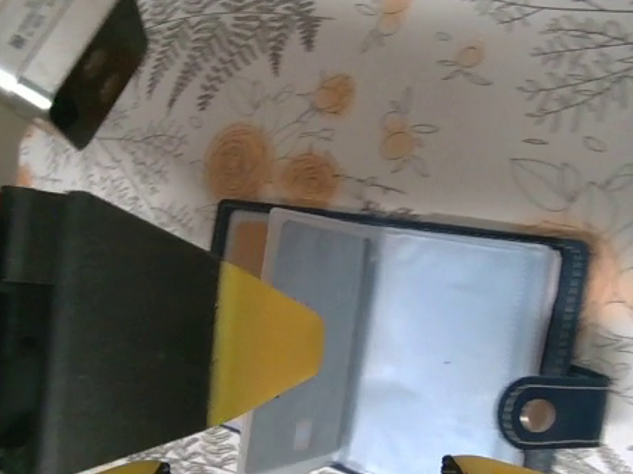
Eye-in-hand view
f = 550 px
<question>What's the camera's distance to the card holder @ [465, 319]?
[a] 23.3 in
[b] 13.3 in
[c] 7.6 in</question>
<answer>[c]</answer>
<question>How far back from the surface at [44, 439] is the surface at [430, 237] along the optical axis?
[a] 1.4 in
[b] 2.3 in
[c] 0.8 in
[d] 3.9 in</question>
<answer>[d]</answer>
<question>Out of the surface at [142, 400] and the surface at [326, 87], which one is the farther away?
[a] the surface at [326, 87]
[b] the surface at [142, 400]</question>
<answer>[a]</answer>
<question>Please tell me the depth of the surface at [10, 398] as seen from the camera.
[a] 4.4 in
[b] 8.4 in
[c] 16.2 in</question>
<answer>[a]</answer>
